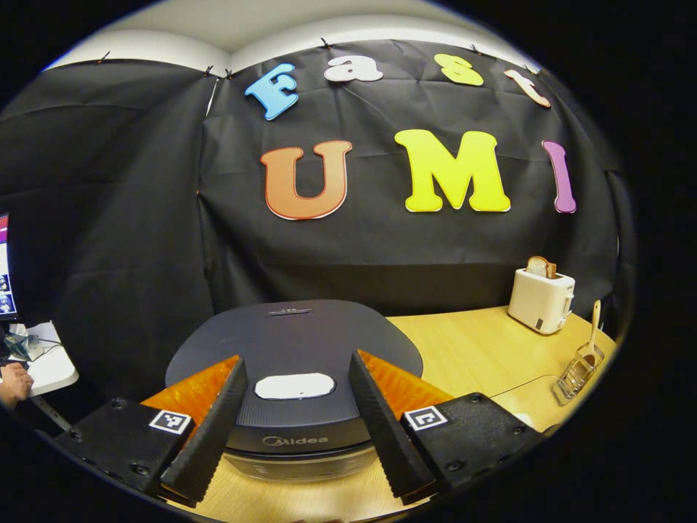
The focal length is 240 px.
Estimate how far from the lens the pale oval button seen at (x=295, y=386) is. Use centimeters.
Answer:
13 cm.
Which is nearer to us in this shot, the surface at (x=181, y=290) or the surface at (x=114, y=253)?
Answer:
The surface at (x=114, y=253).
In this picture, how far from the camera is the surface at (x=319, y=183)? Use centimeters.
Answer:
65 cm.
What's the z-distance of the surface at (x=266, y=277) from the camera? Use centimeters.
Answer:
70 cm.
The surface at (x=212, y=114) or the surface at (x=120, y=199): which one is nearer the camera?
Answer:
The surface at (x=120, y=199).
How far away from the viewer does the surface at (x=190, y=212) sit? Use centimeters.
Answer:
68 cm.
